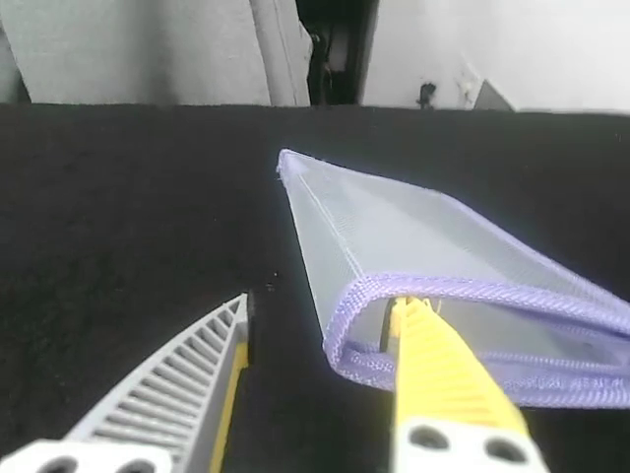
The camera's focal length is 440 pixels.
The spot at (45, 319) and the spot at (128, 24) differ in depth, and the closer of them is the spot at (45, 319).
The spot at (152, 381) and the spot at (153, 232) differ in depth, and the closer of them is the spot at (152, 381).
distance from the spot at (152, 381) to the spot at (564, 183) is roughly 0.41 m
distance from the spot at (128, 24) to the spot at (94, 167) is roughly 0.32 m
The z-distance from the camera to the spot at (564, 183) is 0.40 m.
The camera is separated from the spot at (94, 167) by 0.40 m.
